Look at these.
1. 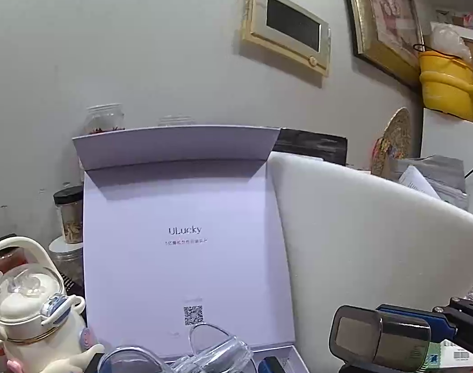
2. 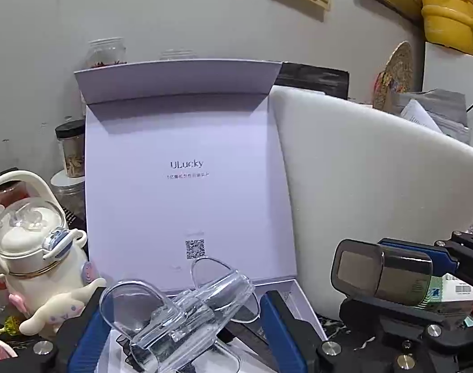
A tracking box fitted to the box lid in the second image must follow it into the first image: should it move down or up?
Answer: down
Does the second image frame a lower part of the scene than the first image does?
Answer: yes
